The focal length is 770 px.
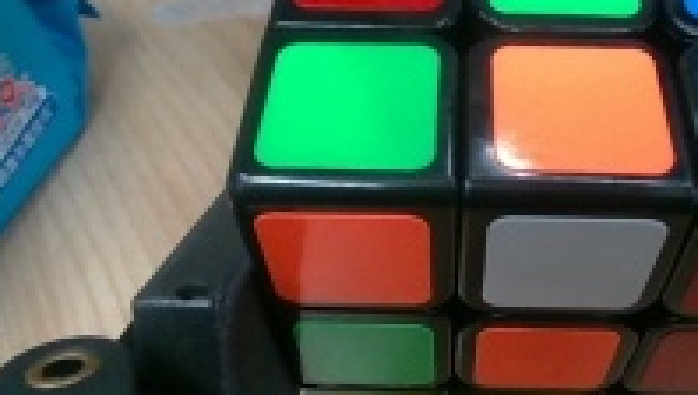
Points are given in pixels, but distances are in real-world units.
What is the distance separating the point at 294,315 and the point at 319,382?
0.014 metres

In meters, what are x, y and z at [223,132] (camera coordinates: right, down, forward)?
(-0.033, -0.017, 0.211)

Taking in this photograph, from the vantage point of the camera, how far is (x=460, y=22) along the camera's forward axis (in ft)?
0.218

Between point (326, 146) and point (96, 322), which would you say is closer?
point (326, 146)

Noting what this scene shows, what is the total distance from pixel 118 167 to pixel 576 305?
163mm

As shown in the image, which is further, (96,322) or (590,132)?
(96,322)

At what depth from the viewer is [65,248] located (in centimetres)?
19.1

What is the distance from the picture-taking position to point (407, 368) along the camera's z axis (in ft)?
0.251

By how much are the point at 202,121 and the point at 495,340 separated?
0.514 feet

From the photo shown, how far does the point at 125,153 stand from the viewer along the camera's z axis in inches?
8.20

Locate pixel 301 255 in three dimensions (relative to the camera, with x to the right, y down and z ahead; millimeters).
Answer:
(-4, 5, 62)

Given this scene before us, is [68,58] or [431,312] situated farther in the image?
[68,58]

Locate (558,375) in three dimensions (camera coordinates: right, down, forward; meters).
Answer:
(0.021, 0.018, 0.074)

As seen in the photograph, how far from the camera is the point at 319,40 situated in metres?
0.066

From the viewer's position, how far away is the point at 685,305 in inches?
2.43

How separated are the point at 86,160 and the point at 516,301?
6.53 inches

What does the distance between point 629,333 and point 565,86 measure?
2.4 centimetres

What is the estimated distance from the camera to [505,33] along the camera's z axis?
64 millimetres

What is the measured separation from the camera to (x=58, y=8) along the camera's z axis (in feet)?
0.656

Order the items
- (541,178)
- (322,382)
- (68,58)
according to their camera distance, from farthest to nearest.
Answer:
(68,58), (322,382), (541,178)

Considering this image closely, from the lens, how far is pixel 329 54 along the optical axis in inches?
2.54

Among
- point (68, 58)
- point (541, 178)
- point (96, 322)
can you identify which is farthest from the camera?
point (68, 58)
